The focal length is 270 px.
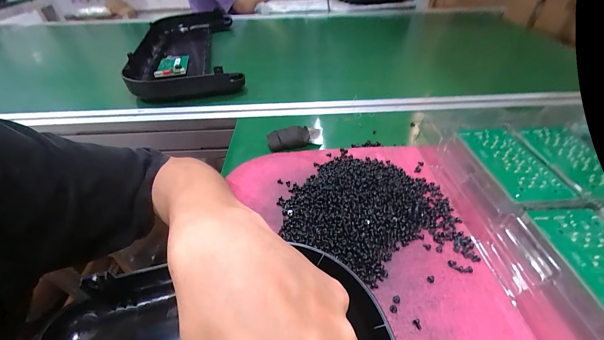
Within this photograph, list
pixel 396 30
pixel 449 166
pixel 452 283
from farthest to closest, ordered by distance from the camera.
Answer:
pixel 396 30 > pixel 449 166 > pixel 452 283

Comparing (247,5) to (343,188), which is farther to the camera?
(247,5)

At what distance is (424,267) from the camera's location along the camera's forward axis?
22.3 cm

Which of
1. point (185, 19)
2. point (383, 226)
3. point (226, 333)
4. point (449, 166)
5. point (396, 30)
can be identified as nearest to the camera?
point (226, 333)

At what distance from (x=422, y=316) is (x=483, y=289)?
0.06 meters

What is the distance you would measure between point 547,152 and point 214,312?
34.2 cm

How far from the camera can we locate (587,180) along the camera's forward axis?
0.25 meters

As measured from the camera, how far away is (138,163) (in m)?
0.27

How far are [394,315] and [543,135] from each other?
10.36 inches

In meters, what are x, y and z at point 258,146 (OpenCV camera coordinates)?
(-0.063, -0.033, 0.382)

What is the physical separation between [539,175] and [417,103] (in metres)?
0.22

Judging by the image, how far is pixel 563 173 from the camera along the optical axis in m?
0.26

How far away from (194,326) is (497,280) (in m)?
0.22

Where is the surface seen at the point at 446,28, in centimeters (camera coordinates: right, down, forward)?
(51.4, -50.2, 95.4)

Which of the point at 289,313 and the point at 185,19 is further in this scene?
the point at 185,19

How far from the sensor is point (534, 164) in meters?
0.26

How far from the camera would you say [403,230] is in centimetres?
24.6

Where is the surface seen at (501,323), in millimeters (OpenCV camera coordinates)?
(143, 110, 192)

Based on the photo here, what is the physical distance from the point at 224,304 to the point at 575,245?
248 millimetres

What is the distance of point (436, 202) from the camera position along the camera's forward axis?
0.27 meters

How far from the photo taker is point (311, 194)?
27.3 centimetres

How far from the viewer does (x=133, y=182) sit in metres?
0.26

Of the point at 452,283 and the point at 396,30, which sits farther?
the point at 396,30
